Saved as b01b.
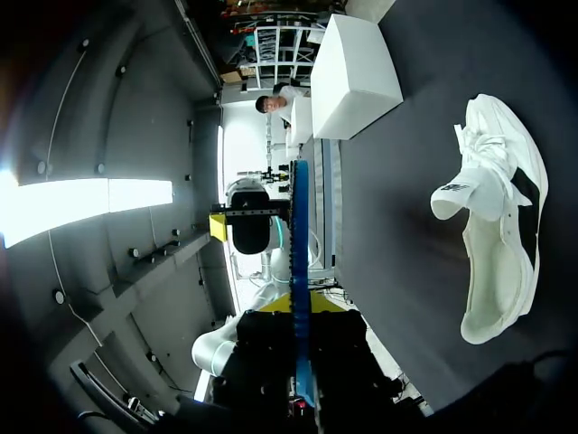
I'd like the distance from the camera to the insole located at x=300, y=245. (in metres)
approximately 0.08 m
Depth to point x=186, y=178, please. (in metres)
approximately 3.99 m
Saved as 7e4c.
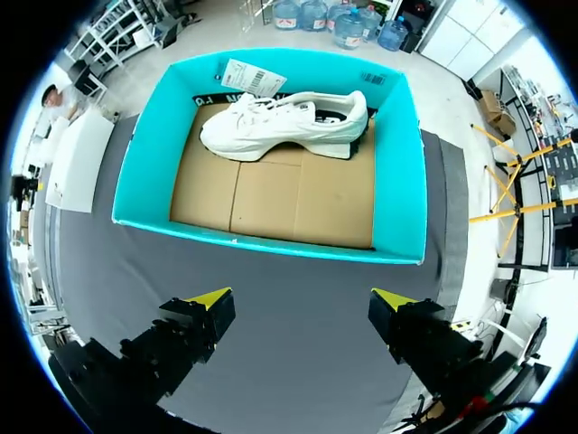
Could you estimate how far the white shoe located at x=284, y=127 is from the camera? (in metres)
approximately 0.25 m
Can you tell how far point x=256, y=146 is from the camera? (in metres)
approximately 0.29 m
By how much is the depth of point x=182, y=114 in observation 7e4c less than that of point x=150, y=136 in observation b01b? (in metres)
2.11 m
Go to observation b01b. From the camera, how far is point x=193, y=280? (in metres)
approximately 4.22 m
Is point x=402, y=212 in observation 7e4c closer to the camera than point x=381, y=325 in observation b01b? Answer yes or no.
yes
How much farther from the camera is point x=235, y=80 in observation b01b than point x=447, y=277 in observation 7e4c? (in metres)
3.18 m
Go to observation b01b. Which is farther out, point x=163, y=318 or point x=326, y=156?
point x=163, y=318
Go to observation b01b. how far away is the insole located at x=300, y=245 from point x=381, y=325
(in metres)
approximately 0.57 m
